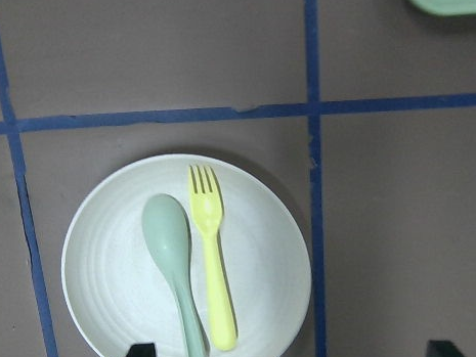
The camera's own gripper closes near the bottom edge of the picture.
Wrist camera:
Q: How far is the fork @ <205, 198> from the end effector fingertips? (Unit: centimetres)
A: The distance separating the fork @ <205, 198> from the fingertips is 24.8 cm.
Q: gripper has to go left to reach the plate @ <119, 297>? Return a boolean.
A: true
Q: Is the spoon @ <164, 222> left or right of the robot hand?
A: Horizontally, the spoon @ <164, 222> is offset from the gripper to the left.
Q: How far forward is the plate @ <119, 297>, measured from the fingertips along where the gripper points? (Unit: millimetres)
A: The axial distance from the jaws to the plate @ <119, 297> is 246 mm.
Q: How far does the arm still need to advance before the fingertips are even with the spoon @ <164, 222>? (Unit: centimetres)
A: The gripper's remaining advance to be level with the spoon @ <164, 222> is 23.5 cm.
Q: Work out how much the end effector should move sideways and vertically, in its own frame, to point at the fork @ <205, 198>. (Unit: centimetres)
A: The sideways and vertical offset from the gripper's axis to the fork @ <205, 198> is 5.9 cm left and 2.2 cm up.
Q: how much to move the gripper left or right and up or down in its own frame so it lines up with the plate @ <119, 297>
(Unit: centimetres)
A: The sideways and vertical offset from the gripper's axis to the plate @ <119, 297> is 13.6 cm left and 6.5 cm down.
